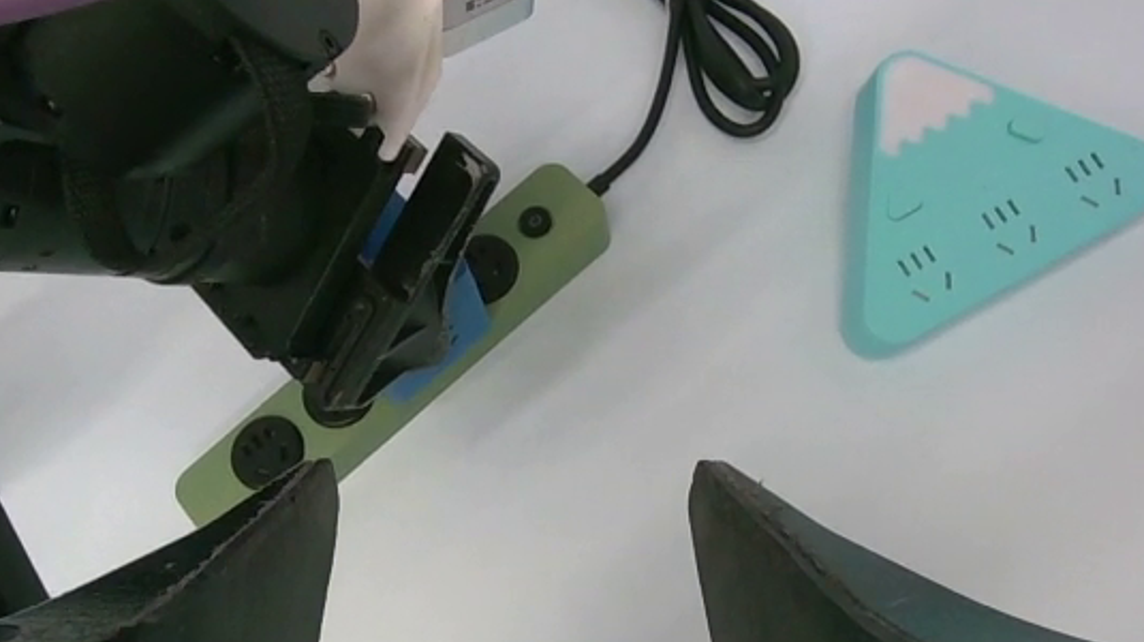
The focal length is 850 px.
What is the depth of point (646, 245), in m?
0.45
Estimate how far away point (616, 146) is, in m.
0.47
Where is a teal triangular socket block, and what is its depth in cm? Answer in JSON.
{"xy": [982, 182], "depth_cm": 38.6}
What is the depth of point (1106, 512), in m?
0.36
